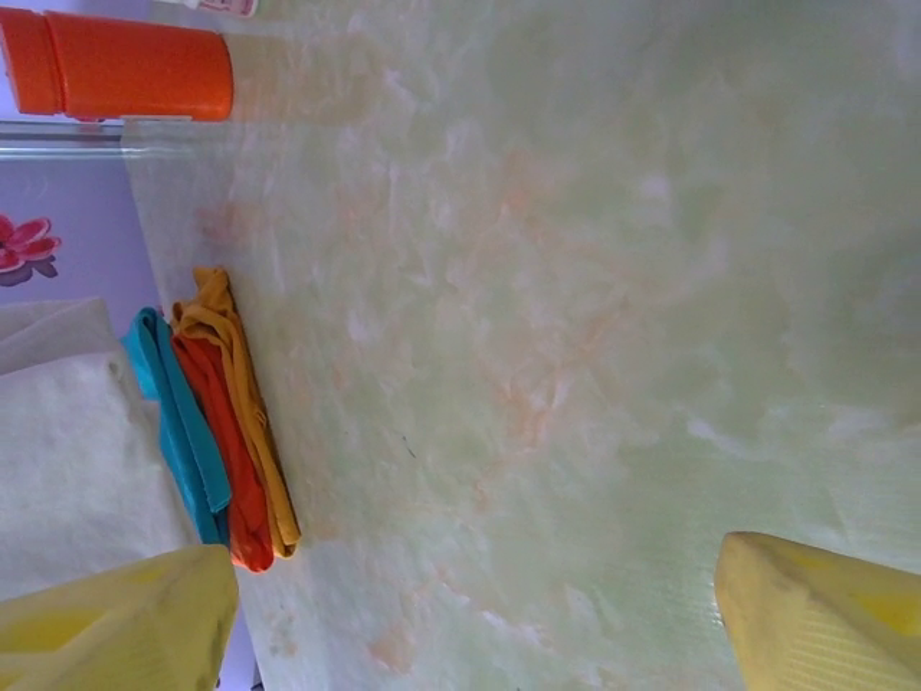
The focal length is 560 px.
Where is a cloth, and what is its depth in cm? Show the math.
Position in the image: (187, 439)
Endpoints: (136, 317), (228, 542)
Size in the image = √((228 − 136)² + (542 − 317)²) = 243 px
Physical size ≈ 17.8 cm
Distance from the camera = focal length × physical size ÷ size in the image = 560 × 17.8 ÷ 243 = 41.0 cm
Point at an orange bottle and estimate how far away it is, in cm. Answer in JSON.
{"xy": [84, 68], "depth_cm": 29.3}
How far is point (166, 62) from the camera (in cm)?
31.5
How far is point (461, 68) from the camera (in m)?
0.185
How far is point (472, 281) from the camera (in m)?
0.203
